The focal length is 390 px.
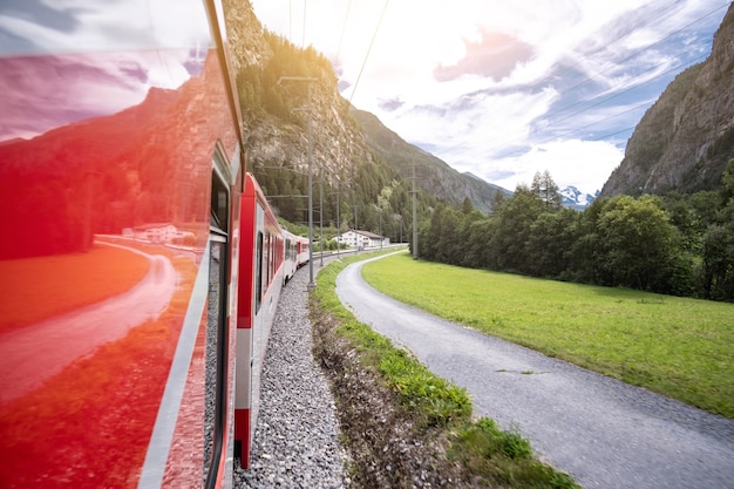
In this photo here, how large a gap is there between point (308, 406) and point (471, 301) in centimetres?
1410

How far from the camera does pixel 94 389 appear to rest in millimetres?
728

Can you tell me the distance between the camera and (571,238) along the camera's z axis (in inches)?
1566

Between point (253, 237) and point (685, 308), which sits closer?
point (253, 237)

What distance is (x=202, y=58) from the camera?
1.41 m

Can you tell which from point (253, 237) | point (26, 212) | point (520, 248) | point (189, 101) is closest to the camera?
point (26, 212)

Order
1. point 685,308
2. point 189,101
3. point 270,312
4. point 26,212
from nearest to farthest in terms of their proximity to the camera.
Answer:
1. point 26,212
2. point 189,101
3. point 270,312
4. point 685,308

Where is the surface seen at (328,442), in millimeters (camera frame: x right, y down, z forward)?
(-597, 3105, 6047)

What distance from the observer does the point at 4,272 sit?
0.52 meters

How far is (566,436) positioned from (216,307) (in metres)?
5.35

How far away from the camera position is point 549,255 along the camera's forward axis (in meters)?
41.5

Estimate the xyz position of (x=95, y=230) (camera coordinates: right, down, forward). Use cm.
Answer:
(-51, -3, 73)

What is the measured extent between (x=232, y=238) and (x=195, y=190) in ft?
5.33

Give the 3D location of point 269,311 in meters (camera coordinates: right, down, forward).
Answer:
(-2.10, 1.43, 8.27)

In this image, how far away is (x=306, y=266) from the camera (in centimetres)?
3903

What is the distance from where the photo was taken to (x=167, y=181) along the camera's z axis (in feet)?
3.62

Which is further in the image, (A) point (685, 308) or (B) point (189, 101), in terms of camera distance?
(A) point (685, 308)

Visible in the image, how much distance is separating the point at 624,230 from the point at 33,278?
3964 cm

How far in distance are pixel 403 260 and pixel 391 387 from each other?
1974 inches

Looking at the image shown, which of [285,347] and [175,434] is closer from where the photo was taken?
[175,434]

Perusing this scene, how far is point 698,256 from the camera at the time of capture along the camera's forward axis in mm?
33344

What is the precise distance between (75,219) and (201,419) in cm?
122

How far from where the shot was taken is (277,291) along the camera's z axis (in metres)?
12.9
